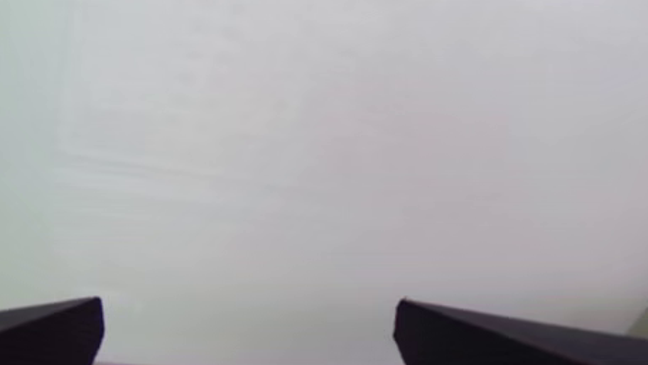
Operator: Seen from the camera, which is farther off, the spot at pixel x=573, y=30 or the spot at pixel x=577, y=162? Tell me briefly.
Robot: The spot at pixel x=577, y=162, by depth.
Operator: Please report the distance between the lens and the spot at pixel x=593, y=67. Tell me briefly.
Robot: About 19.3 inches from the camera.
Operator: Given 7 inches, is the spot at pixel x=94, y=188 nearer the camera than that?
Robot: no
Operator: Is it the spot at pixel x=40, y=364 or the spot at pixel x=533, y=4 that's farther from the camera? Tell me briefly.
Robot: The spot at pixel x=533, y=4 lies farther out.
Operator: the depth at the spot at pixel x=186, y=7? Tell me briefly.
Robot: Maybe 13.3 inches.
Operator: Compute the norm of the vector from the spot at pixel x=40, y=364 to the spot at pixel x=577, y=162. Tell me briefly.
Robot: 24.9 inches
